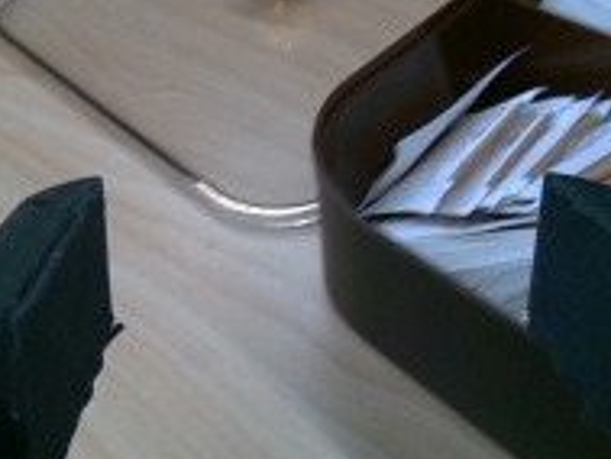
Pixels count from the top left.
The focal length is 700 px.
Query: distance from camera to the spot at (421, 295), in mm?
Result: 186 millimetres
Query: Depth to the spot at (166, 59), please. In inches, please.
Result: 13.2 inches
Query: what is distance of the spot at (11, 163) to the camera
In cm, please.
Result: 29.6 centimetres
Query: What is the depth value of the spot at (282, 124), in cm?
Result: 30.1 centimetres
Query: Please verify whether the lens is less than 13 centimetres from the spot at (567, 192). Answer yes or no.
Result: yes
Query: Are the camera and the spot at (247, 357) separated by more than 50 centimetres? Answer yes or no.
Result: no
